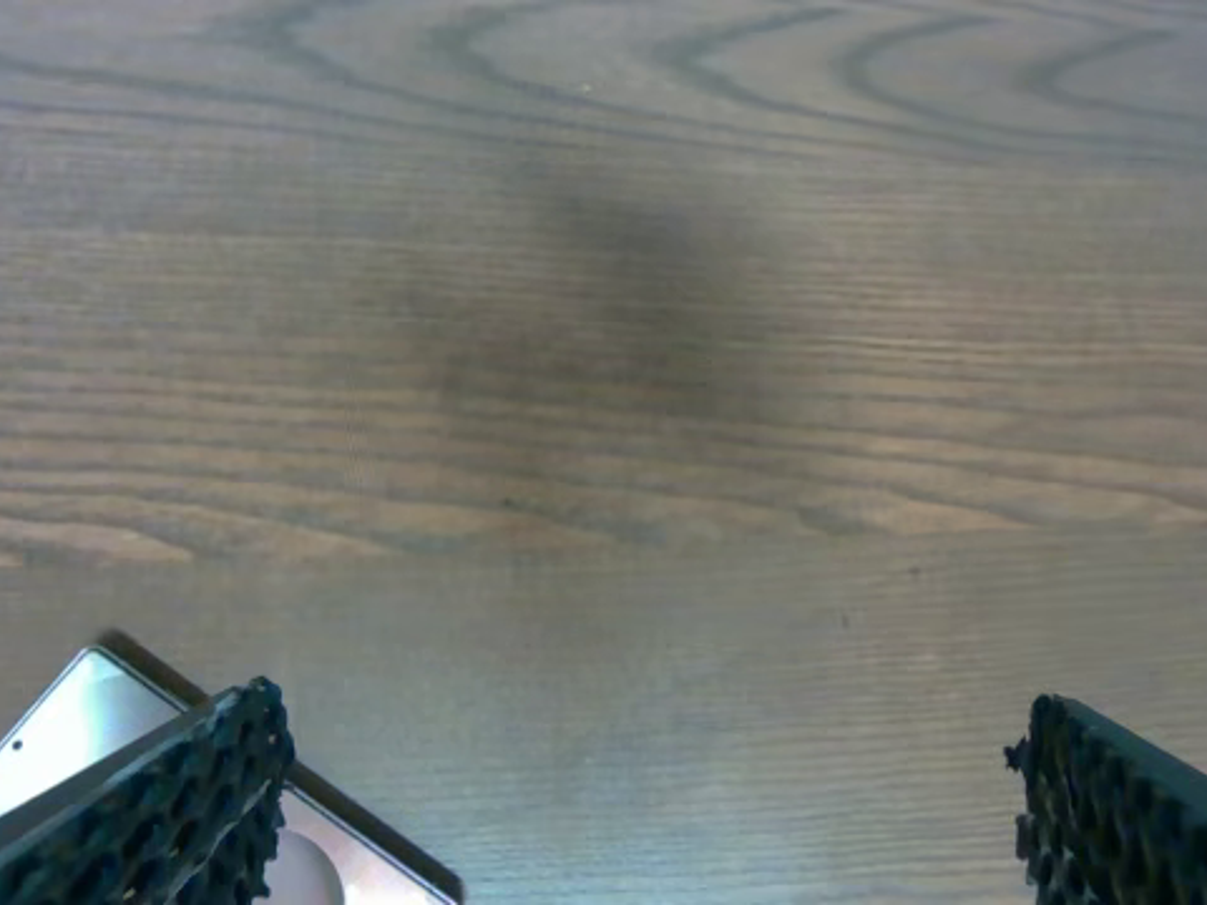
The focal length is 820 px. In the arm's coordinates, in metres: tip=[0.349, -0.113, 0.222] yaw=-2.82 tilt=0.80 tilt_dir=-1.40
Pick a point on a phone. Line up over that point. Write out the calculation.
Phone: at (104, 705)
Going straight down, the gripper lands at: (574, 740)
Gap right in the image ≈ -0.162 m
Gap up in the image ≈ 0.010 m
Image right, in the arm's axes = (cos(yaw), sin(yaw)) = (cos(-2.82), sin(-2.82)) = (-0.949, -0.316)
Image up, in the arm's axes = (-sin(yaw), cos(yaw)) = (0.316, -0.949)
Move = gap right × image right + gap up × image up = -0.162 × (-0.949, -0.316) + 0.010 × (0.316, -0.949) = (0.157, 0.042) m
New position = tip + move = (0.349, -0.113) + (0.157, 0.042) = (0.506, -0.071) m
Distance to move = √(0.157² + 0.042²) = 0.163 m
Lined up before moving (within 0.02 m)? 0.163 ≥ 0.02, so no
